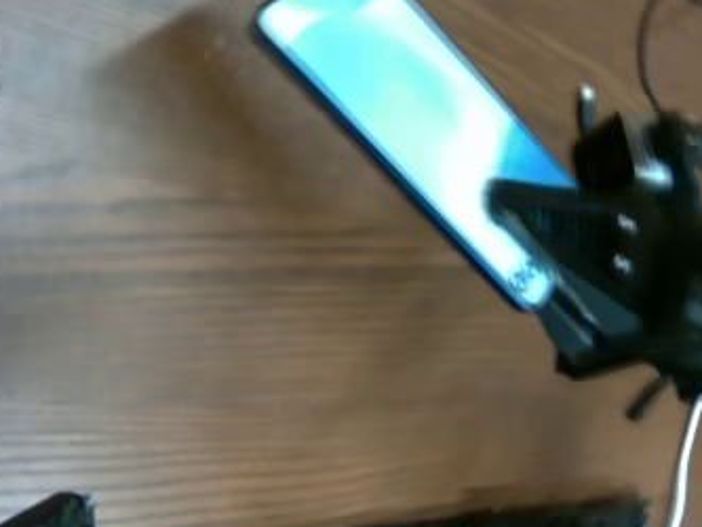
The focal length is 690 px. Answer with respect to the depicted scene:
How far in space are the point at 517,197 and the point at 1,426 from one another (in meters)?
0.266

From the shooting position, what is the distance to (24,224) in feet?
1.094

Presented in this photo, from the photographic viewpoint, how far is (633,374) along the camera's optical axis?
2.039 ft

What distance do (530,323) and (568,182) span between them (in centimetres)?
25.1

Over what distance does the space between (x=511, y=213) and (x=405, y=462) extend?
0.874ft

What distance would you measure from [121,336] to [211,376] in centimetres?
5.6

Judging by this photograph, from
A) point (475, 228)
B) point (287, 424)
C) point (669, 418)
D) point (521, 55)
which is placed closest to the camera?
point (475, 228)

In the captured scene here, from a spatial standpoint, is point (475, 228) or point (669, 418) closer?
point (475, 228)

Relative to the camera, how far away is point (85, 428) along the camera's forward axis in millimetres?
361

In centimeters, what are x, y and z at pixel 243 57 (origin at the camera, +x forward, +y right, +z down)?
(37.8, -5.7, -11.0)

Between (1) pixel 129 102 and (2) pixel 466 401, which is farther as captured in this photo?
(2) pixel 466 401

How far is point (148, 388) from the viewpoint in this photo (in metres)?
0.376

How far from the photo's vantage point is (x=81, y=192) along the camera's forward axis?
34.5 cm

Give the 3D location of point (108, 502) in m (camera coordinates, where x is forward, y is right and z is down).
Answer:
(0.373, -0.129, 0.128)

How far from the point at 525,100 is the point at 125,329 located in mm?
316

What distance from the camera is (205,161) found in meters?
0.375

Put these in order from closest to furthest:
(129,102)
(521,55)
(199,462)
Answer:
1. (129,102)
2. (199,462)
3. (521,55)

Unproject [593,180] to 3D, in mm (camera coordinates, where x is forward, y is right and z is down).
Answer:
(347, 126, -43)

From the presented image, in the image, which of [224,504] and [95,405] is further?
[224,504]

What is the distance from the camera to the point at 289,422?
427 mm

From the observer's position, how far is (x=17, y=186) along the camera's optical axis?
1.083 ft

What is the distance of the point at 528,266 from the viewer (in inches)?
10.88

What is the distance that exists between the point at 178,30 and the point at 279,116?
6.9 centimetres
